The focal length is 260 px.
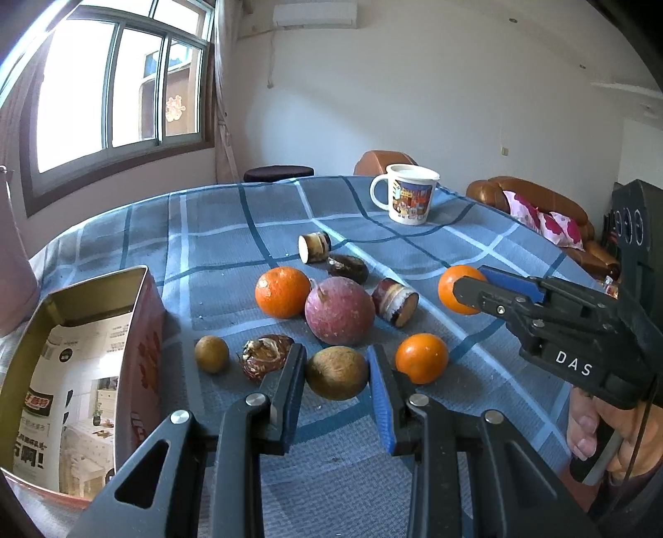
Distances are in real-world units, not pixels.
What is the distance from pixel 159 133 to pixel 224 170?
34.44 inches

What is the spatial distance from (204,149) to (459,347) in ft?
7.81

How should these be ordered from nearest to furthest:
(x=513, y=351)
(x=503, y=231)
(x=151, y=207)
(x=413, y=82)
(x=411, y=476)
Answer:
(x=411, y=476), (x=513, y=351), (x=151, y=207), (x=503, y=231), (x=413, y=82)

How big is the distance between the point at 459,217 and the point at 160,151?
5.879ft

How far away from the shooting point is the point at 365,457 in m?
0.12

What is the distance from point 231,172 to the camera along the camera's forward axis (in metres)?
2.11

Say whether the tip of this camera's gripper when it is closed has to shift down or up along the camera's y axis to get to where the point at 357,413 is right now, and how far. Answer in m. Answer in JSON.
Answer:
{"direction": "down", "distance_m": 0.044}

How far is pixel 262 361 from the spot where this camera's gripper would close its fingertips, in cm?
5.0

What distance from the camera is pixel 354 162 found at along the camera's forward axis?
232.1cm

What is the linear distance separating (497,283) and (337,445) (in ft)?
0.51

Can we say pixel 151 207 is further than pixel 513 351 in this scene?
Yes

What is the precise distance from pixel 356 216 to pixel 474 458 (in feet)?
1.42

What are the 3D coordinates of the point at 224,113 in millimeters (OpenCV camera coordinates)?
(-1014, -1597, 1804)

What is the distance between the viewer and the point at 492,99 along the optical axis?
1.74m

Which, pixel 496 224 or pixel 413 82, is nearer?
pixel 496 224

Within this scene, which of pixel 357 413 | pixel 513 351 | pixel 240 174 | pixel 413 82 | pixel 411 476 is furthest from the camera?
pixel 240 174

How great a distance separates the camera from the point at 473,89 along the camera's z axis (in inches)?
67.91

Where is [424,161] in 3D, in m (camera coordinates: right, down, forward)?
(0.920, -1.259, 2.260)

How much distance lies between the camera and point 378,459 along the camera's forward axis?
11.6 cm

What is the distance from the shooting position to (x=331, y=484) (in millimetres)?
102

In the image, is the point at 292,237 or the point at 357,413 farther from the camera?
the point at 292,237

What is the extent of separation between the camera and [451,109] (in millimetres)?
1900

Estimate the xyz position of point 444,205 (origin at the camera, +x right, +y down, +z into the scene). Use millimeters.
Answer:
(223, -163, 466)

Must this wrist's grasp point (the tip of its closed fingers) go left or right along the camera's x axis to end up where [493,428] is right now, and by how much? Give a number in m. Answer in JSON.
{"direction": "right", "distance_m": 0.049}

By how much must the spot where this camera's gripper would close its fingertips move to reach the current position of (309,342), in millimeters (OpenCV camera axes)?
(-18, 9, 62)

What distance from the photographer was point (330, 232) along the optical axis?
0.37 m

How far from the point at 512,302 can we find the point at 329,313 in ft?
0.38
